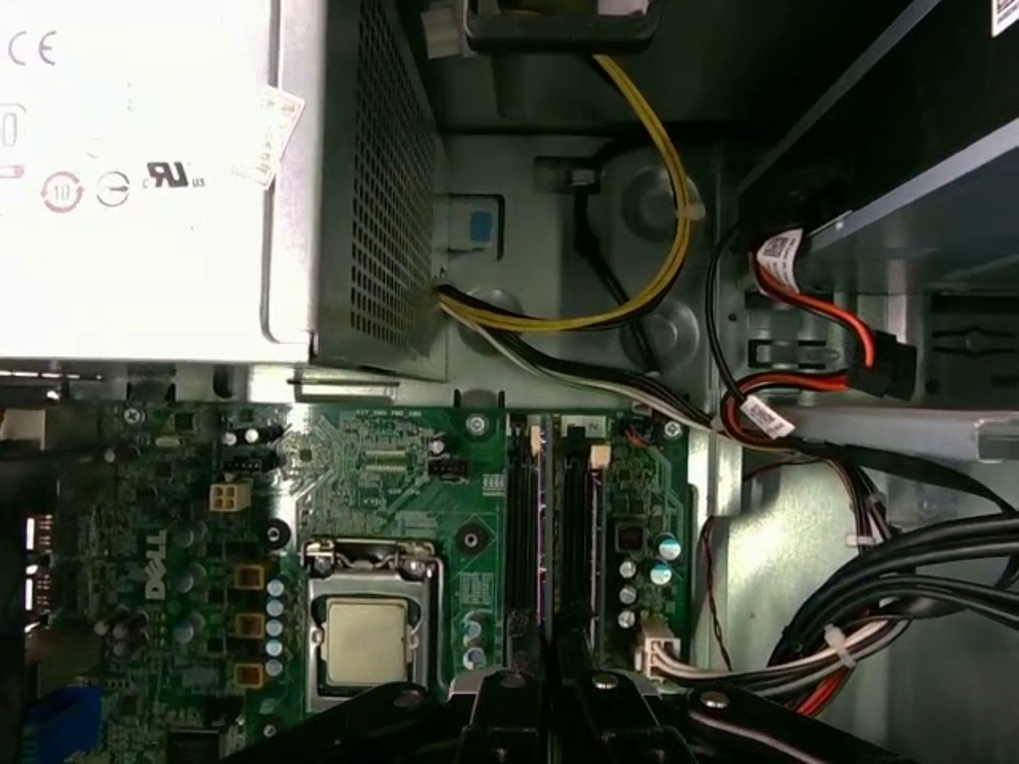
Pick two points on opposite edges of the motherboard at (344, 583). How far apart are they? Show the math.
Actual size ≈ 24.5 cm
Edges: (40, 583), (688, 583)
Size in pixels = 688 - 40 = 648 px
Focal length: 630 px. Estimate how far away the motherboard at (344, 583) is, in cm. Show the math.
Depth = focal length × actual size / size in pixels = 630 × 24.5 / 648 = 23.8 cm
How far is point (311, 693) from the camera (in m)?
0.23
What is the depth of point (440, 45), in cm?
16.3
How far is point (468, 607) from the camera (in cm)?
23.5
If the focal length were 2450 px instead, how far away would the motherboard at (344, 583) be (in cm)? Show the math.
Depth = focal length × actual size / size in pixels = 2450 × 24.5 / 648 = 92.6 cm
